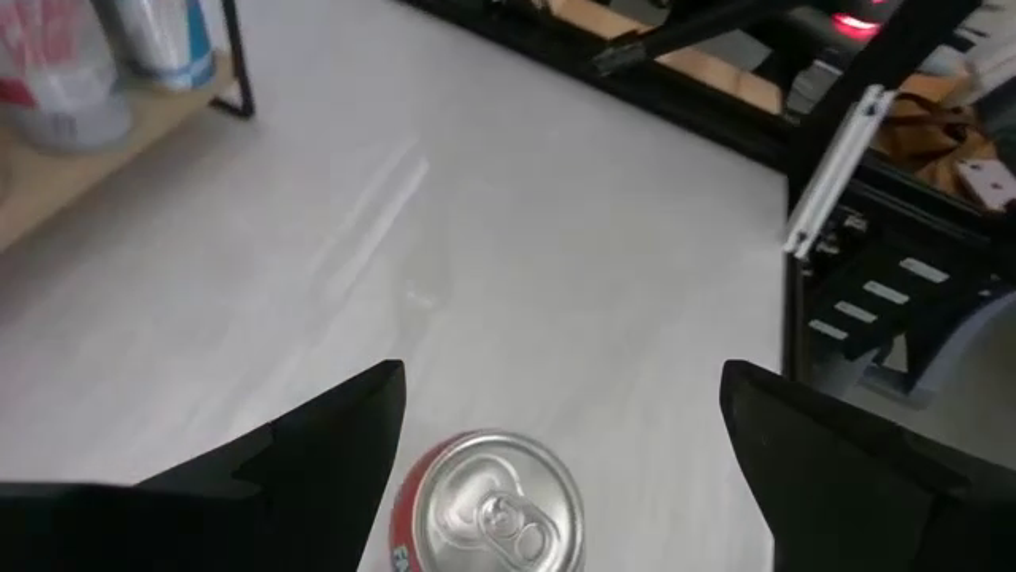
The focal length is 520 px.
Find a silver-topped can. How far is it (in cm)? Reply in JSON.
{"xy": [488, 502], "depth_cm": 15.7}
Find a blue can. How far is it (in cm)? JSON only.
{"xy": [161, 29], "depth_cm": 28.3}
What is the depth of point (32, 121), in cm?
25.6
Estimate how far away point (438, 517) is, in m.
0.152
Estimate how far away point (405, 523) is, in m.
0.151
